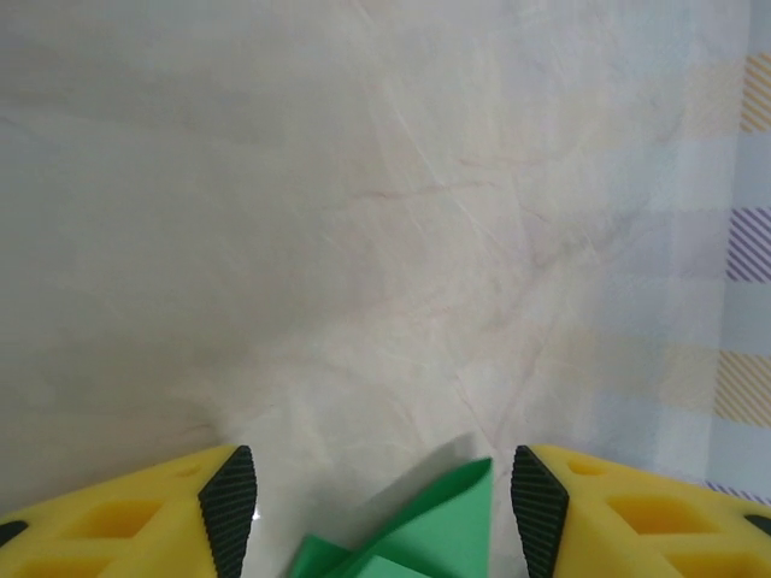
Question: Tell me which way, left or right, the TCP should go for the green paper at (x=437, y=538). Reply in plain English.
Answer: In the photo, the green paper at (x=437, y=538) is found to the right of the gripper.

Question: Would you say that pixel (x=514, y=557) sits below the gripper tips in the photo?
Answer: Yes.

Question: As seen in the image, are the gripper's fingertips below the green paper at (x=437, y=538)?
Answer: No.

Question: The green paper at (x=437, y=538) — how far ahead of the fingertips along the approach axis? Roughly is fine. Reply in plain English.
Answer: Projected onto the approach axis, the distance from the fingertips to the green paper at (x=437, y=538) comes to 3 cm.

